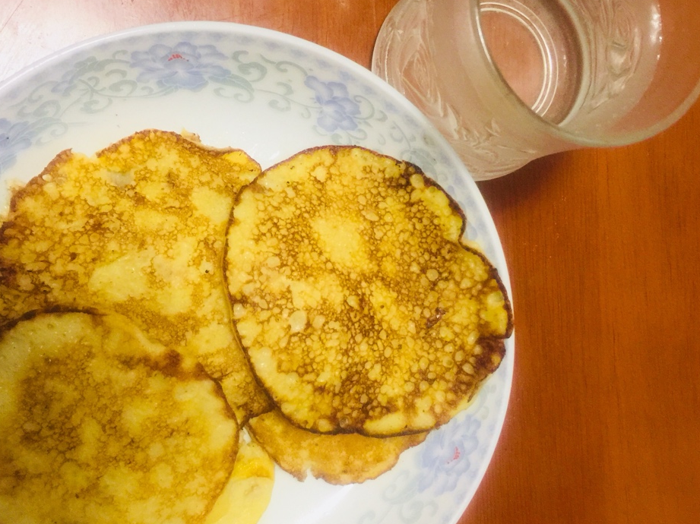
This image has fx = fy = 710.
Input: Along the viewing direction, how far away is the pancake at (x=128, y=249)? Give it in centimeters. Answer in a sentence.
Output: From the lens, the pancake at (x=128, y=249) is about 22.4 cm away.
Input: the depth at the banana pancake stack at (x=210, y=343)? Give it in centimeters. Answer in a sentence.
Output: Along the camera's viewing axis, the banana pancake stack at (x=210, y=343) is 22.9 cm out.
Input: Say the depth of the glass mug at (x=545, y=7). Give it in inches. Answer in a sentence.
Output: Looking through the camera, the glass mug at (x=545, y=7) is about 9.5 in away.
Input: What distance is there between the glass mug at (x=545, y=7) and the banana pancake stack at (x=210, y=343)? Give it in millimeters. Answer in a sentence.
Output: The straight-line distance between the glass mug at (x=545, y=7) and the banana pancake stack at (x=210, y=343) is 160 mm.
